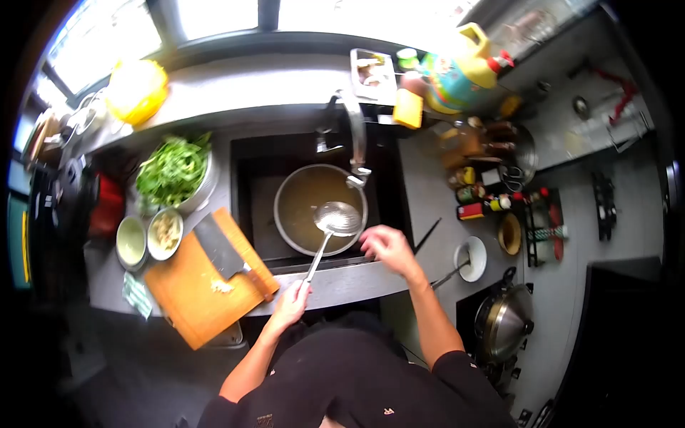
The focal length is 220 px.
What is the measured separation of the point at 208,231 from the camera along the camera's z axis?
566 millimetres

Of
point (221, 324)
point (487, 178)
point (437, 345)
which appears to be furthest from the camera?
point (487, 178)

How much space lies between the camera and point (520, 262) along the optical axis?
88.8cm

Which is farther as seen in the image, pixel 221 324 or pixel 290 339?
pixel 221 324

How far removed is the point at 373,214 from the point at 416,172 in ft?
0.925

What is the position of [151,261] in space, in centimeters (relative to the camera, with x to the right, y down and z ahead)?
(-62.9, 14.5, 49.9)

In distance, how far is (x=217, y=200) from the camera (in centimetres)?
59.7

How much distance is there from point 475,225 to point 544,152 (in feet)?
1.457

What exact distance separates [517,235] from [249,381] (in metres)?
1.226

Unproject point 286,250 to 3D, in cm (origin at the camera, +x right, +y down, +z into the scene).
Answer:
(-21.9, 12.6, 79.8)

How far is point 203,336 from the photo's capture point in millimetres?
515

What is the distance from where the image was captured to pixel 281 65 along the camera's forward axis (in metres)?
0.558

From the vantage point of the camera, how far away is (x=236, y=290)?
1.835ft

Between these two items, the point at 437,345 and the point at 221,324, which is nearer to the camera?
the point at 437,345

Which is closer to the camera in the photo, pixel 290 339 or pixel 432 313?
pixel 432 313

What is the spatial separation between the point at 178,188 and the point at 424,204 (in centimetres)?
80.4

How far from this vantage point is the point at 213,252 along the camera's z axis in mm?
561

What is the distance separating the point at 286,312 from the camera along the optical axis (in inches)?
17.77

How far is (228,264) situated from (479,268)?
0.903 metres

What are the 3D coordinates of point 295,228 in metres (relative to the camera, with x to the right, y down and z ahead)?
(-0.168, 0.039, 0.737)

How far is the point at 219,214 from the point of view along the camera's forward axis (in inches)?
22.99

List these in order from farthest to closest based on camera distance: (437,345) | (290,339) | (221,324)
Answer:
(221,324) → (290,339) → (437,345)

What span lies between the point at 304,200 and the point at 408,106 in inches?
17.89
